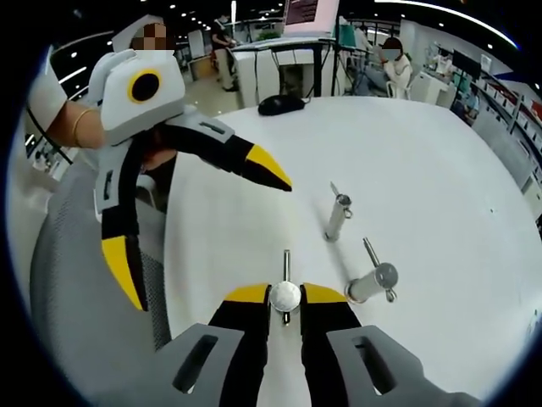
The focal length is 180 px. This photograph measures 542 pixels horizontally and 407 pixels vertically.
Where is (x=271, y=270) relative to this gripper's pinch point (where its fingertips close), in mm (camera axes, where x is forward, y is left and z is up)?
(45, 13, -3)

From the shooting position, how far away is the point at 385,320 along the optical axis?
12.6 centimetres

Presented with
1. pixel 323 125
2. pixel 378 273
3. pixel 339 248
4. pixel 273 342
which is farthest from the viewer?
pixel 323 125

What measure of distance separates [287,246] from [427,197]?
22.9cm

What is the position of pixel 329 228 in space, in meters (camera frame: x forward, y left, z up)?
(0.170, -0.049, -0.022)

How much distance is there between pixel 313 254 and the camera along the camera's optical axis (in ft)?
0.582

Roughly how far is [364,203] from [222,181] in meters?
0.198

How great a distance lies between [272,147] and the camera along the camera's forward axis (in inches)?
11.26

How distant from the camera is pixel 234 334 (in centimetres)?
5.3

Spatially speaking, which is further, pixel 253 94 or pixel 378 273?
pixel 253 94

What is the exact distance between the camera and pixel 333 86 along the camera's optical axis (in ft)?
4.907

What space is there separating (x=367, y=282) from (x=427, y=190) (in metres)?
0.218

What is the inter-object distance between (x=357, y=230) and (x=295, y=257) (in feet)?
0.256

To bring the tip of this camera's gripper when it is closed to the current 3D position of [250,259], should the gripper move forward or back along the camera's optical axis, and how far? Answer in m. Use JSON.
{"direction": "forward", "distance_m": 0.053}

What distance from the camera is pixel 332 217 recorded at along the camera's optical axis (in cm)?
15.7

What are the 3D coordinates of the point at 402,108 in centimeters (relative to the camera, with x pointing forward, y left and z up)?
(40.6, -38.9, 30.8)

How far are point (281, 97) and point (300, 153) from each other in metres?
0.179

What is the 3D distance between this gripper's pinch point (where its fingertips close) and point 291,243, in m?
0.065

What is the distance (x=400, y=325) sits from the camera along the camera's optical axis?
0.392ft

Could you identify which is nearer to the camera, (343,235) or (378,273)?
(378,273)

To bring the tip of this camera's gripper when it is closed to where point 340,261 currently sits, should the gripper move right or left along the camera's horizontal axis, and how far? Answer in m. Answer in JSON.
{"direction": "right", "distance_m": 0.058}

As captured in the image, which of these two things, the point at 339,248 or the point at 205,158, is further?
the point at 339,248

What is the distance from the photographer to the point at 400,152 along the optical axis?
0.889 feet

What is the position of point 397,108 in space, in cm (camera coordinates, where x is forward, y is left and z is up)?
(40.7, -36.7, 30.5)

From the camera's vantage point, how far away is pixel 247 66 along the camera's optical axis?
1.419 meters

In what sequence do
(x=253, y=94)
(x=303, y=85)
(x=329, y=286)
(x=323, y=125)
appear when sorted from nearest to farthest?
(x=329, y=286), (x=323, y=125), (x=253, y=94), (x=303, y=85)

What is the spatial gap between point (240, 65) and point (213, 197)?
6.234 feet
